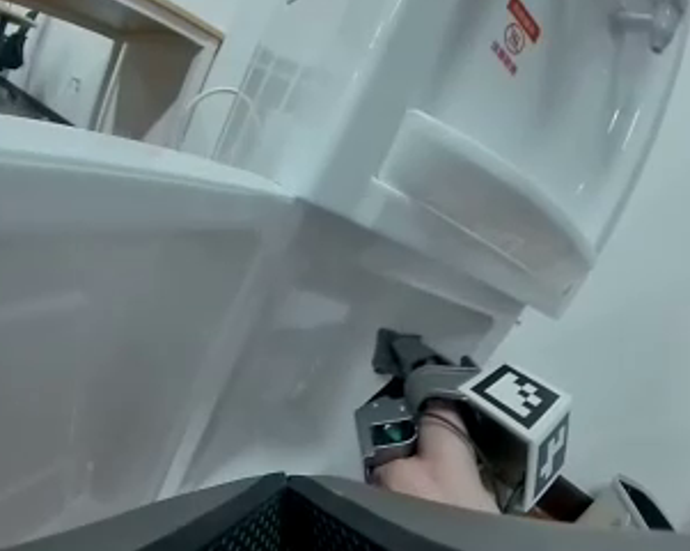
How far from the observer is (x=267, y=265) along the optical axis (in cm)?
18.2

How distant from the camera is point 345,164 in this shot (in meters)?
0.162

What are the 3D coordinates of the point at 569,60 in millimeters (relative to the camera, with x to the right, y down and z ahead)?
(156, -146, 201)

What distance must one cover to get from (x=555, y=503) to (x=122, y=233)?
1.085 metres

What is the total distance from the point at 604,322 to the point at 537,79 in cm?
69.7

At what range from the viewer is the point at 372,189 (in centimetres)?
17.3

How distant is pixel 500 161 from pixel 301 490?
17.3 centimetres

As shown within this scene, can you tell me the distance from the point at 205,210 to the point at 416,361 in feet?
0.717

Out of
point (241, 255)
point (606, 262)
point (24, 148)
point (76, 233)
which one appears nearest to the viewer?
point (24, 148)

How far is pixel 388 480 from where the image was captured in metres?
0.214

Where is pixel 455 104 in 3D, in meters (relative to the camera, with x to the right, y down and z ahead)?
(0.061, -0.093, 0.179)

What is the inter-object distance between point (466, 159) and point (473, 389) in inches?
6.20

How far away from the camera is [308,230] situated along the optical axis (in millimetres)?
197

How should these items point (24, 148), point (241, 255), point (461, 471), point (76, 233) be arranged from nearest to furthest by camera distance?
point (24, 148) < point (76, 233) < point (241, 255) < point (461, 471)

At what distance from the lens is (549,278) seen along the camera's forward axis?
0.877ft

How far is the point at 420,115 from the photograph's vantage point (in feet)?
0.531

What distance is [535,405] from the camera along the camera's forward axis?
22.0cm

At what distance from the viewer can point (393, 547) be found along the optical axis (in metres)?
0.061

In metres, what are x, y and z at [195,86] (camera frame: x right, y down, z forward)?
(-0.572, -0.773, 1.216)

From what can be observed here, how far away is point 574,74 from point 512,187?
4.81 inches

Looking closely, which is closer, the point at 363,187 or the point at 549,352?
the point at 363,187

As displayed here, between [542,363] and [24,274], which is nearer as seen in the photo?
[24,274]

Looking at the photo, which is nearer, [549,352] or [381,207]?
[381,207]
